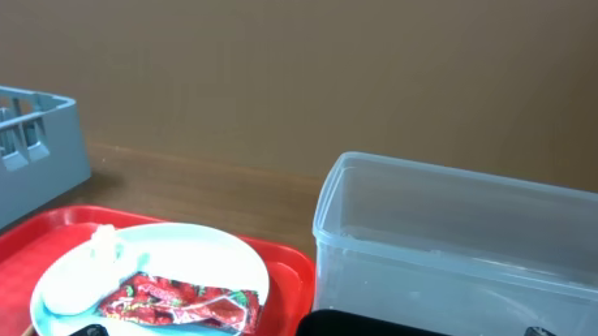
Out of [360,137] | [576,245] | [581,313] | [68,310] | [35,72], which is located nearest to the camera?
[581,313]

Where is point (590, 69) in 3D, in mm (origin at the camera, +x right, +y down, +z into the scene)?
(361, -122, 512)

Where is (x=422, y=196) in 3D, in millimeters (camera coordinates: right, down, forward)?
(131, 30, 441)

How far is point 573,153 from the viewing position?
549mm

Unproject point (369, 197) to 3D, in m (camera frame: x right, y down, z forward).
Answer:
(0.077, 0.032, 0.457)

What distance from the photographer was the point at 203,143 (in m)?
0.660

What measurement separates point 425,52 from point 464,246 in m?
0.253

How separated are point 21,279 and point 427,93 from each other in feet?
1.633

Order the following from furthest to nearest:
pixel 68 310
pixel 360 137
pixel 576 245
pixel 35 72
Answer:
pixel 35 72
pixel 360 137
pixel 576 245
pixel 68 310

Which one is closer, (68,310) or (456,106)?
(68,310)

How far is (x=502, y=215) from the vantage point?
42.8 centimetres

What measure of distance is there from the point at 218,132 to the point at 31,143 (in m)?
0.243

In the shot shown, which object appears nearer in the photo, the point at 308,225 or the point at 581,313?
the point at 581,313

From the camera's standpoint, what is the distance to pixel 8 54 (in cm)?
67.8

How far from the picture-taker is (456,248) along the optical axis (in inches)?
18.00

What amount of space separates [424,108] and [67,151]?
45.7 centimetres

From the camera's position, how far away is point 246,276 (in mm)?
381

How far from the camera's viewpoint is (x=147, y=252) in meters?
0.410

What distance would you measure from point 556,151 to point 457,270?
382mm

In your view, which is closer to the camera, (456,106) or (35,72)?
(456,106)

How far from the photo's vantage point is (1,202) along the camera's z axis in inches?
17.38

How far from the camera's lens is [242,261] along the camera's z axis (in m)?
0.401

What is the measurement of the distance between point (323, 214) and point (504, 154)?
0.360 meters
